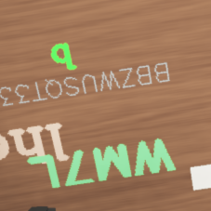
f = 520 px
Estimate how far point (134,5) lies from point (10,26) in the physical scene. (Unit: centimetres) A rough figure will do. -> 6
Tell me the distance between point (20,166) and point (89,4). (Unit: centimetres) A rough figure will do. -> 9
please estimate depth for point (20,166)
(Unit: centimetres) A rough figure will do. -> 28
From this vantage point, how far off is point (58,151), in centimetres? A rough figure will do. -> 27
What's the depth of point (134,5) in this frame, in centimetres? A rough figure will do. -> 24
